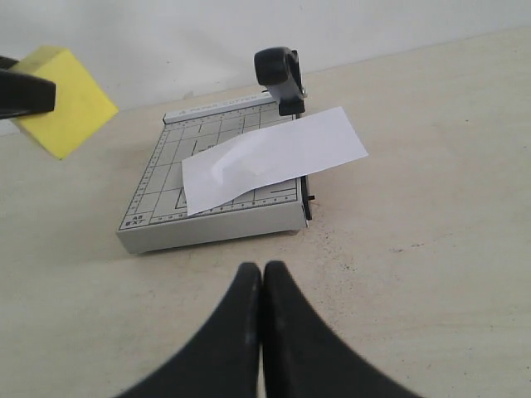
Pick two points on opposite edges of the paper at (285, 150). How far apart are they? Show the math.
Real size ~ 17.4 cm
Endpoints: (184, 185), (352, 128)
Size in the image = sqrt((352 - 184)**2 + (185 - 128)**2) = 177 px
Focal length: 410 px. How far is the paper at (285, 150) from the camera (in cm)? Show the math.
Distance from the camera = focal length * real size / size in the image = 410 * 17.4 / 177 = 40.3 cm
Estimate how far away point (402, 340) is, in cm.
27.5
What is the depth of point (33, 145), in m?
0.70
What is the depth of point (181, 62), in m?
0.66
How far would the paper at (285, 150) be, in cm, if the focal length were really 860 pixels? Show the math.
Distance from the camera = focal length * real size / size in the image = 860 * 17.4 / 177 = 84.5 cm
